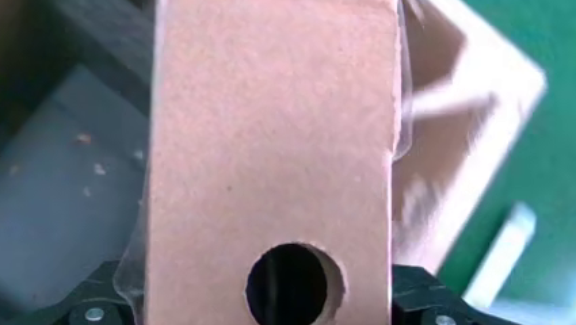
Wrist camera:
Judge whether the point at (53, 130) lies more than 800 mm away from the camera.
no
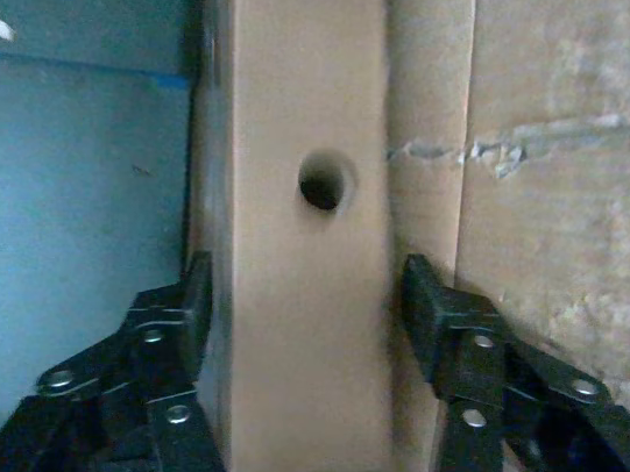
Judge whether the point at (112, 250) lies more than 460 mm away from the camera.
no
